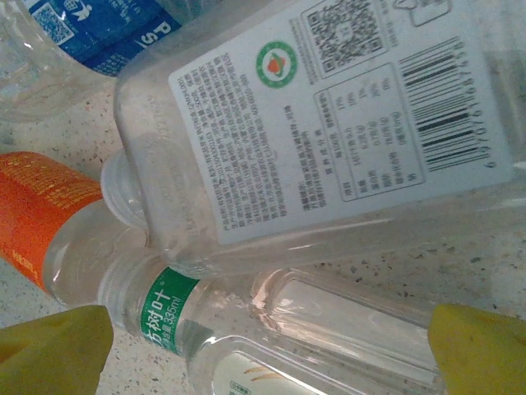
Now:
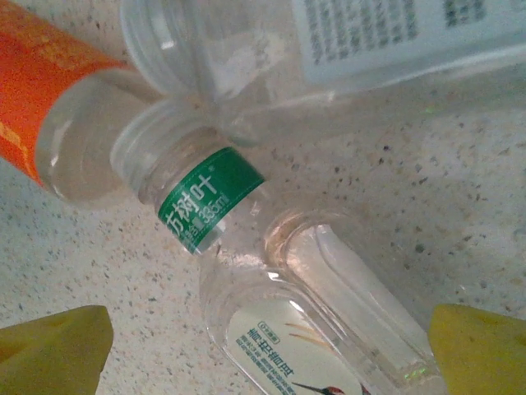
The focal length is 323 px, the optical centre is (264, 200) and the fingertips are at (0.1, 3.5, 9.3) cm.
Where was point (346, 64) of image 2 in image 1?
[244, 231]
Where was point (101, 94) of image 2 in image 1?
[89, 223]
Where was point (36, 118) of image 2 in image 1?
[42, 247]
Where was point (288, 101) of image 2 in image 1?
[210, 252]
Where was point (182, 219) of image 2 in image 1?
[156, 330]
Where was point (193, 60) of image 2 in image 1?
[146, 217]
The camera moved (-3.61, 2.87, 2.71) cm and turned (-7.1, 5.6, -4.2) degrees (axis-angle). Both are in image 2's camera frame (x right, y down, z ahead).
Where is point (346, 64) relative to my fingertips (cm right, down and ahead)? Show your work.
Same point in image 1: (244, 231)
Lens distortion: small
Corrected for the turn = (244, 231) rotated by (7.1, -5.6, 4.2) degrees = (211, 188)
Disparity in x = 211 - 346 = -135 px
Pixels from centre = 211 - 264 = -53 px
Depth = (focal length × move right - pixels from centre × move ahead) / disparity = (323 × (-3.61) - (-53) × 2.71) / (-135) = (-1166.03 - (-143.63)) / (-135) = -1022.4 / (-135) = 7.6 cm
Right of the camera = (x - centre x) × depth / focal length = (346 - 264) × 7.6 / 323 = 1.9 cm
Down from the camera = (y - centre y) × depth / focal length = (64 - 200) × 7.6 / 323 = -3.2 cm
From the fingertips = (right, down, depth) - fingertips = (1.9, -3.2, 7.6) - (0.1, 3.5, 9.3) = (1.8, -6.7, -1.7) cm
Is that point where the fingertips would close? no
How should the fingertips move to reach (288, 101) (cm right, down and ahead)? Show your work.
Same point in image 1: (210, 252)
Lens distortion: small
Corrected for the turn = (210, 252) rotated by (7.1, -5.6, 4.2) degrees = (175, 207)
Disparity in x = 175 - 288 = -113 px
Pixels from centre = 175 - 264 = -89 px
Depth = (focal length × move right - pixels from centre × move ahead) / disparity = (323 × (-3.61) - (-89) × 2.71) / (-113) = (-1166.03 - (-241.19)) / (-113) = -924.84 / (-113) = 8.2 cm
Right of the camera = (x - centre x) × depth / focal length = (288 - 264) × 8.2 / 323 = 0.6 cm
Down from the camera = (y - centre y) × depth / focal length = (101 - 200) × 8.2 / 323 = -2.5 cm
From the fingertips = (right, down, depth) - fingertips = (0.6, -2.5, 8.2) - (0.1, 3.5, 9.3) = (0.5, -6.0, -1.1) cm
Is that point where the fingertips would close? no
